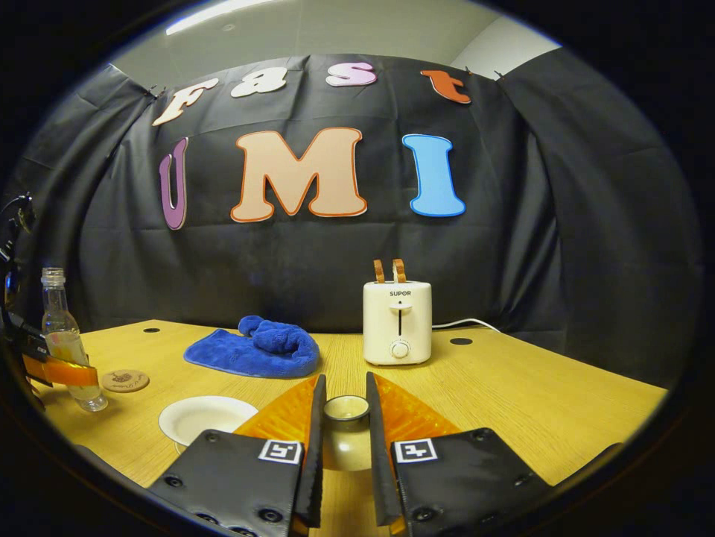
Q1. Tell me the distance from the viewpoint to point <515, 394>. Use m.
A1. Point <515, 394> sits about 0.252 metres away.

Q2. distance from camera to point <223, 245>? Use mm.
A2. Maybe 655 millimetres.

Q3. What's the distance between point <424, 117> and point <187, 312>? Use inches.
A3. Roughly 45.1 inches in a straight line.

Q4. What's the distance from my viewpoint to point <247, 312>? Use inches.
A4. The depth is 27.5 inches.

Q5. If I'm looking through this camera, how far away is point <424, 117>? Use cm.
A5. It's 67.5 centimetres away.

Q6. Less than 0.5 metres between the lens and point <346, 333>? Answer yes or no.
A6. no

